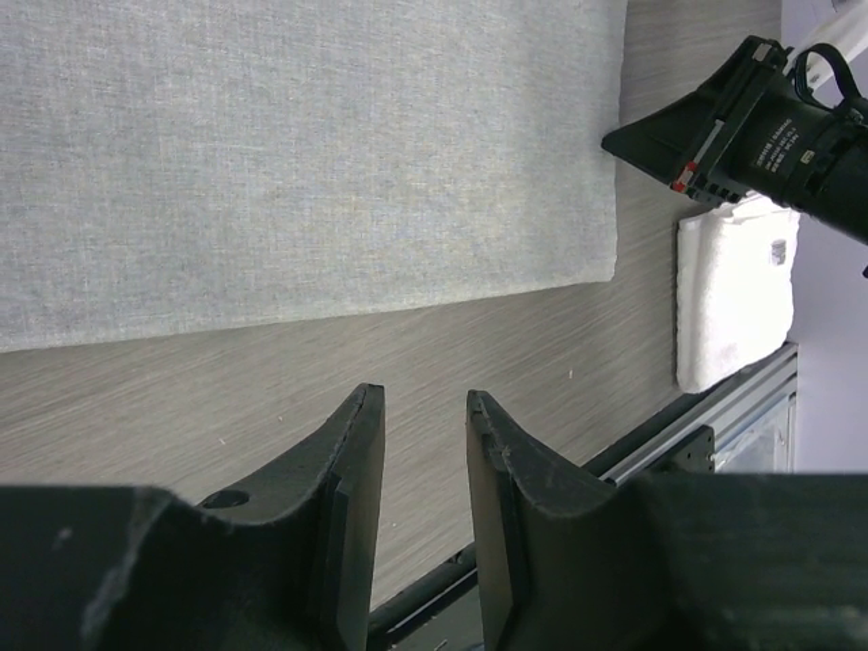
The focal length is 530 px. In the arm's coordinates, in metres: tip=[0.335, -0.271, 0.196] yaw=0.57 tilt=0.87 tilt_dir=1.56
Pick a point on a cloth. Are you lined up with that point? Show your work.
Cloth: at (221, 163)
Spot straight below the gripper: (250, 313)
Error right in the picture ~ -0.010 m
Error up in the picture ~ 0.079 m
Picture right, in the arm's axes = (cos(yaw), sin(yaw)) = (cos(0.57), sin(0.57)) = (0.842, 0.540)
Picture up, in the arm's axes = (-sin(yaw), cos(yaw)) = (-0.540, 0.842)
Move = error right * picture right + error up * picture up = -0.010 * (0.842, 0.540) + 0.079 * (-0.540, 0.842) = (-0.051, 0.061) m
Target = tip + move = (0.335, -0.271) + (-0.051, 0.061) = (0.284, -0.210) m
Length of the move = sqrt((-0.051)**2 + 0.061**2) = 0.080 m
Lined up (within 0.02 m)? 0.080 >= 0.02, so no
